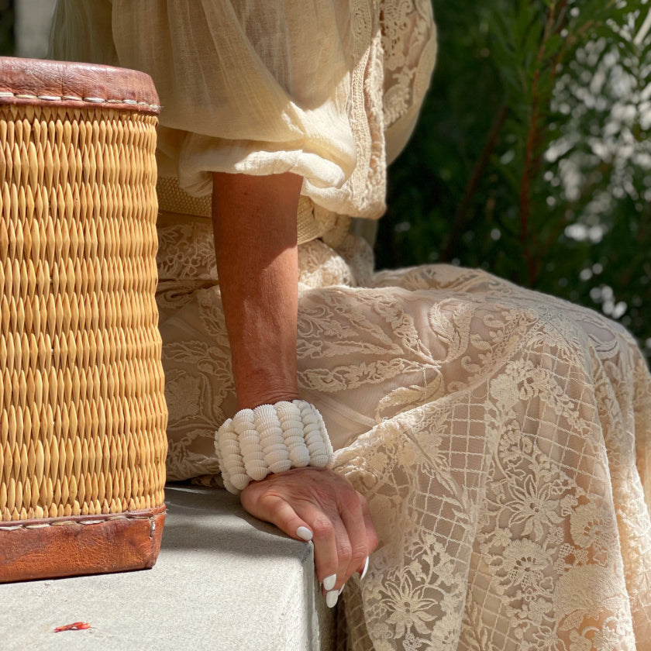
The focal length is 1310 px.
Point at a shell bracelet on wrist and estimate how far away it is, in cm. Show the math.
Position in the image: (270, 442)
Endpoints: (218, 457), (325, 428)
Size in pixels = sqrt((325 - 218)^2 + (457 - 428)^2) = 111 px
Real size: about 8.5 cm
Depth = focal length * real size / size in pixels = 1310 * 8.5 / 111 = 100.3 cm
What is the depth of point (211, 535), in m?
0.96
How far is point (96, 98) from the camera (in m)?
0.86
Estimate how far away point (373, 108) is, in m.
1.22
